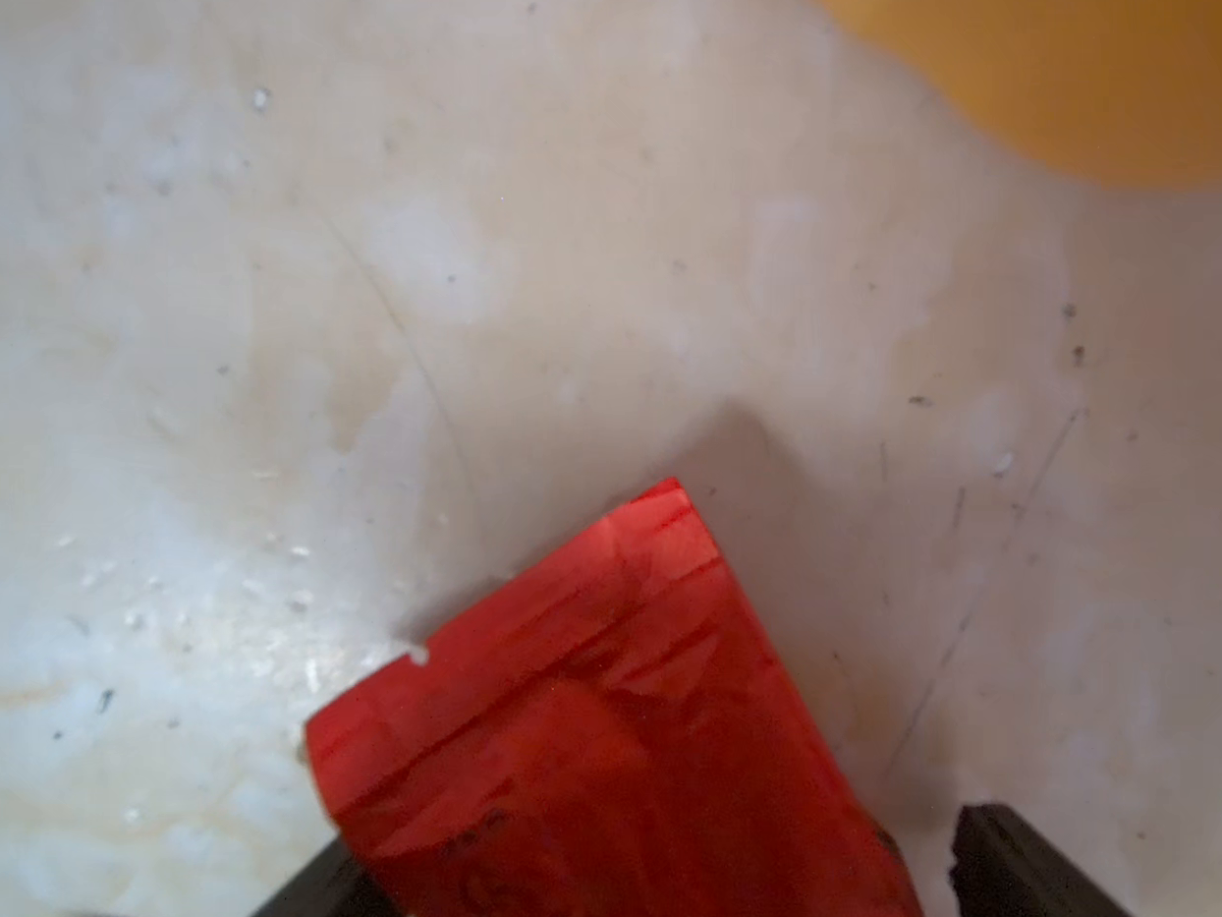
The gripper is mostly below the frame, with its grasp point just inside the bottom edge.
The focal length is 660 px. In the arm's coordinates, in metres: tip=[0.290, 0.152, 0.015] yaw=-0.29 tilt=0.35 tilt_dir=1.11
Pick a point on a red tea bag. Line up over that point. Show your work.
Red tea bag: pixel (622, 774)
Going straight down, the gripper lands at: (676, 867)
Gap right in the image ≈ -0.008 m
Gap up in the image ≈ 0.023 m
Image right, in the arm's axes = (cos(yaw), sin(yaw)) = (cos(-0.29), sin(-0.29)) = (0.958, -0.286)
Image up, in the arm's axes = (-sin(yaw), cos(yaw)) = (0.286, 0.958)
Move = gap right × image right + gap up × image up = -0.008 × (0.958, -0.286) + 0.023 × (0.286, 0.958) = (-0.001, 0.024) m
Goal = tip + move = (0.290, 0.152) + (-0.001, 0.024) = (0.289, 0.176) m
Distance to move = √((-0.001)² + 0.024²) = 0.024 m
Lined up to begin with (within 0.02 m)? 0.024 ≥ 0.02, so no
